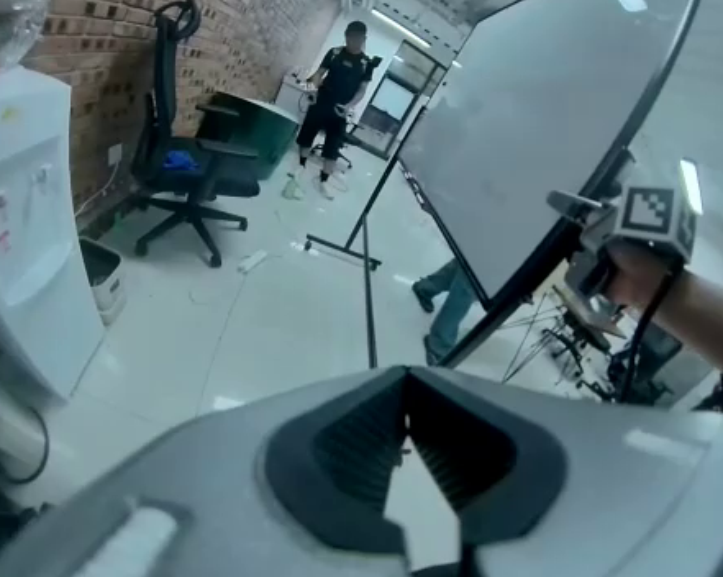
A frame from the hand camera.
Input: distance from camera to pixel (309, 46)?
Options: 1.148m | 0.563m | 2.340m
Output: 2.340m
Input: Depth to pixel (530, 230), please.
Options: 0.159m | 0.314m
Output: 0.314m
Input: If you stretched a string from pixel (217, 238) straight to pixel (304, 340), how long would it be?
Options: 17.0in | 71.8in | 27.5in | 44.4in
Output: 27.5in
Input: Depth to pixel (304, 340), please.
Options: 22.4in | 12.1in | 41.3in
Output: 41.3in
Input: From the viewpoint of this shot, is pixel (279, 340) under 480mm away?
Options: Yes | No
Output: No
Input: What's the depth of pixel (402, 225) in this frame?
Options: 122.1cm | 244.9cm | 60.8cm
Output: 244.9cm
